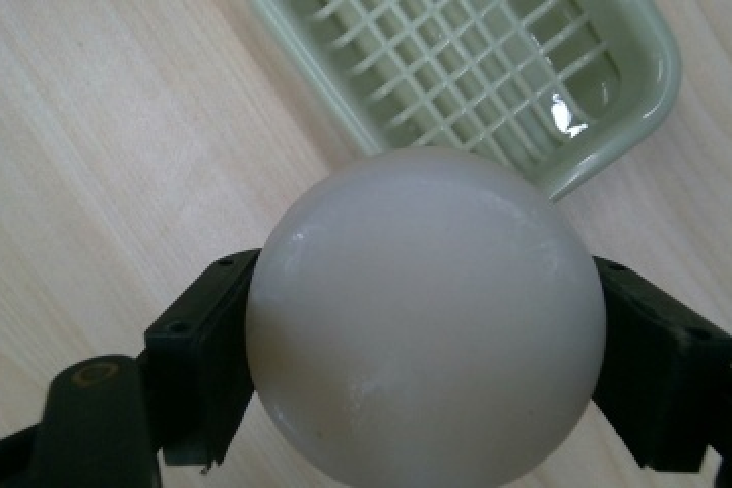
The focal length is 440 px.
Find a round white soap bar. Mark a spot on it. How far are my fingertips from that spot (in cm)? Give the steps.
Where the fingertips would meet: at (404, 269), depth: about 11.2 cm
Round white soap bar: at (425, 306), depth: about 7.1 cm
Ahead = object depth - fingertip depth = 7.1 - 11.2 = -4.1 cm
Right of the fingertips: about 0.0 cm
Down from the fingertips: about 0.3 cm
Straight-line distance = sqrt(ahead^2 + right^2 + down^2) = sqrt((-4.1)^2 + 0.0^2 + 0.3^2) = 4.1 cm
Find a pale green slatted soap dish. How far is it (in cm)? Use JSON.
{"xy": [527, 82], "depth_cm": 13.7}
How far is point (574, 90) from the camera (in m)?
0.14
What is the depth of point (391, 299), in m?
0.07
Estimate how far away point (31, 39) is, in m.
0.15
